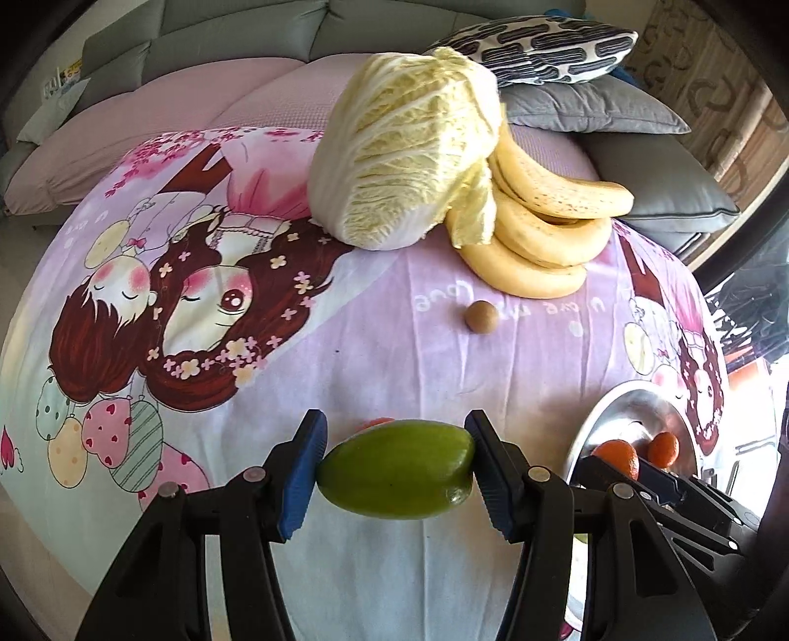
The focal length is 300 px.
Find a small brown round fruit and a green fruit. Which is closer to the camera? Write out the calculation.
Small brown round fruit: pixel (481, 314), depth ≈ 21.8 cm
Green fruit: pixel (398, 468), depth ≈ 8.7 cm
Comparison: 8.7 < 21.8
Answer: green fruit
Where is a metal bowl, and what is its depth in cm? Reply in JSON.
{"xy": [636, 410], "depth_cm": 21.5}
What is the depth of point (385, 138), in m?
0.134
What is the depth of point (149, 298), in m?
0.198
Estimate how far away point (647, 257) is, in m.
0.333
